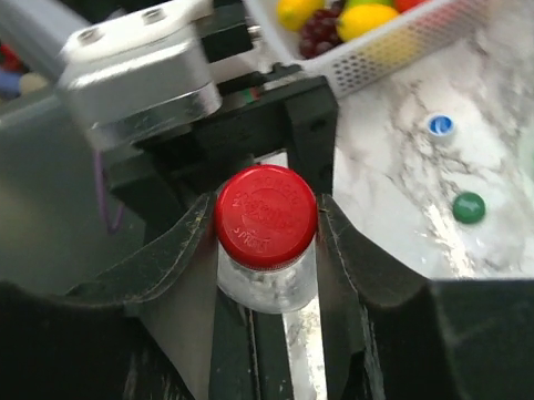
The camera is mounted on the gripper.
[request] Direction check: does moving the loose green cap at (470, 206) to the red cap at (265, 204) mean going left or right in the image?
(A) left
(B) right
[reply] (A)
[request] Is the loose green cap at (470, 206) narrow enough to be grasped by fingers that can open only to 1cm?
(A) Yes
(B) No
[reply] (B)
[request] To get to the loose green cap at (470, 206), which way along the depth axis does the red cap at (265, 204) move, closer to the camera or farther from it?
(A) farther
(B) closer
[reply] (A)
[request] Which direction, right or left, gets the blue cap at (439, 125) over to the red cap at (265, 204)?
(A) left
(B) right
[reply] (A)
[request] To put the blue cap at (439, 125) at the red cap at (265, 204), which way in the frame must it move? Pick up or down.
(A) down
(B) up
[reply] (A)
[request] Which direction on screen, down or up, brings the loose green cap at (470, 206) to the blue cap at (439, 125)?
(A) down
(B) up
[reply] (B)
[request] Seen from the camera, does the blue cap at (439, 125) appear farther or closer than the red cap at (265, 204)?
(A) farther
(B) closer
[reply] (A)
